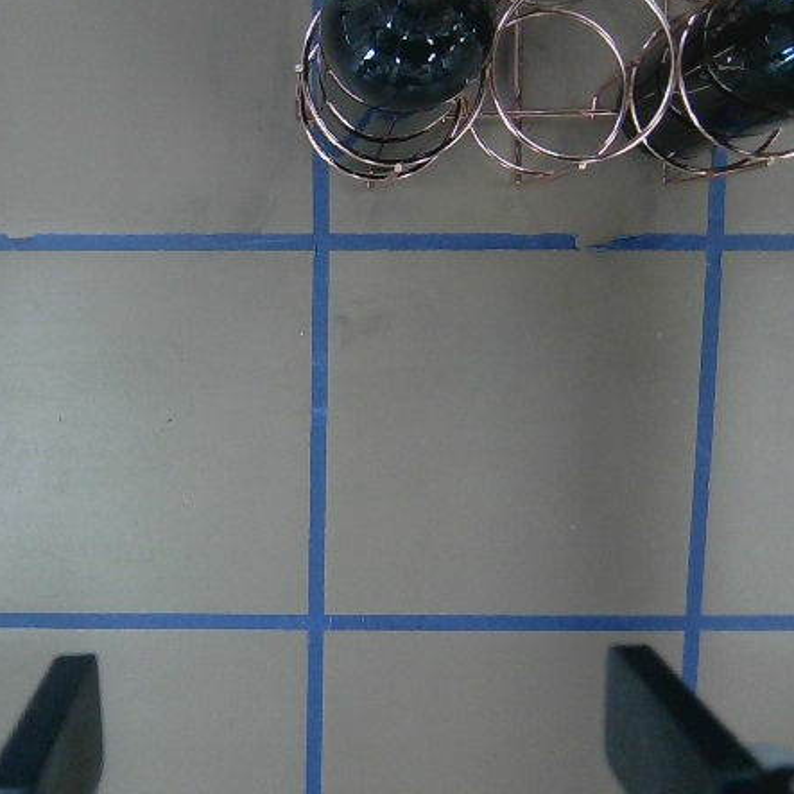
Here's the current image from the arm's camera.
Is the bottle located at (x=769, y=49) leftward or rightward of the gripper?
right
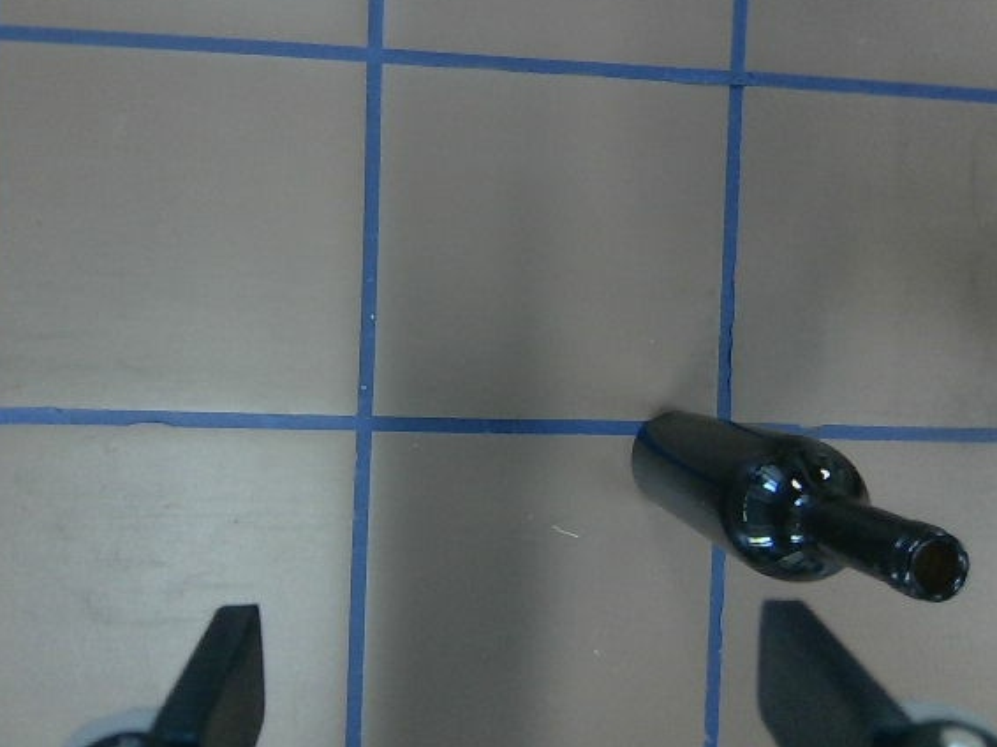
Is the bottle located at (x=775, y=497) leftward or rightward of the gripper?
right
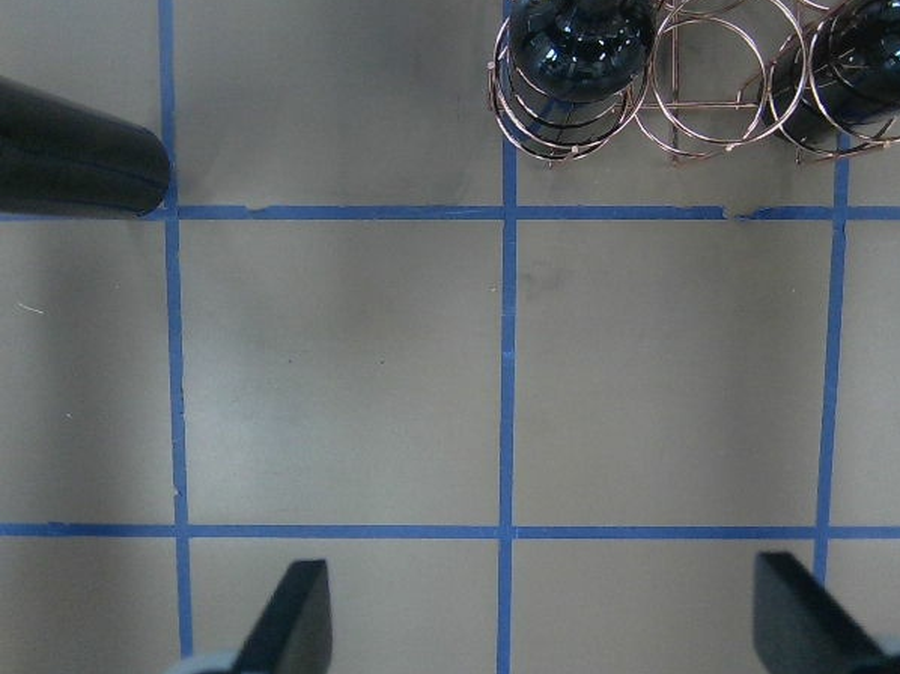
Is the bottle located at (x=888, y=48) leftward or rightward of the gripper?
right
